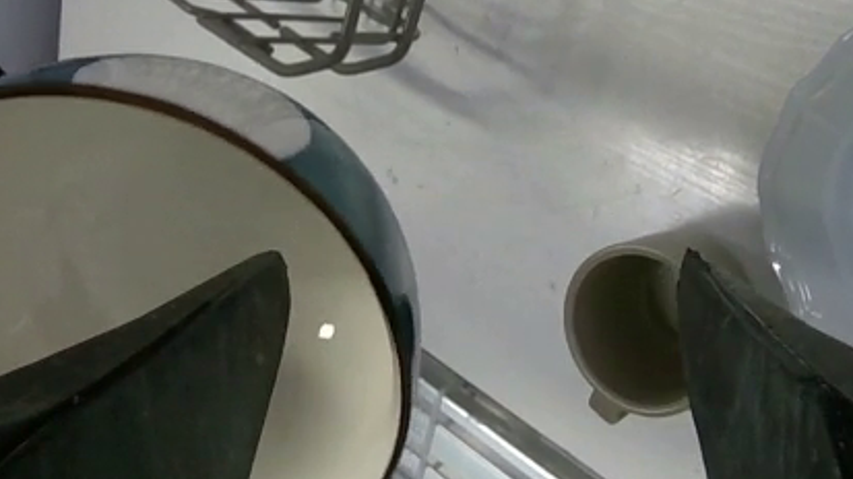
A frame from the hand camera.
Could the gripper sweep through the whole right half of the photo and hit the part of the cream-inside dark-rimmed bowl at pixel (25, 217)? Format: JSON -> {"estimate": "no"}
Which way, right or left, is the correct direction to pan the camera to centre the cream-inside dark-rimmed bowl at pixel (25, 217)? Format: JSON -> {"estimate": "left"}
